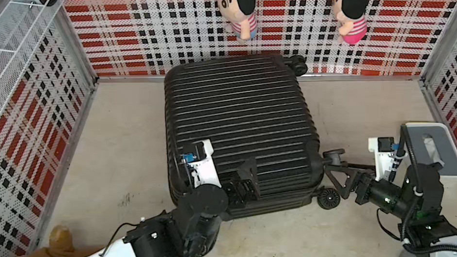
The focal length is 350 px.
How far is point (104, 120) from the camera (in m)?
1.143
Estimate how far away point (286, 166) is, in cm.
76.6
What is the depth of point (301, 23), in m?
1.134
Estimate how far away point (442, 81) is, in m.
1.206
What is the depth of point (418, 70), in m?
1.258
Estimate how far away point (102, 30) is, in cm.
113.1
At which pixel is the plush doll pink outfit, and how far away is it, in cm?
(351, 0), 95.7 cm
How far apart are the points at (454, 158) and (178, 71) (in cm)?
78.6
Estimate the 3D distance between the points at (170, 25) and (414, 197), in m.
0.847
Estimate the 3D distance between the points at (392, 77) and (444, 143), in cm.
34.6
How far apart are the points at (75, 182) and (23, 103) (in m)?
0.254
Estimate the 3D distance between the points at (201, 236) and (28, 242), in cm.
63.8
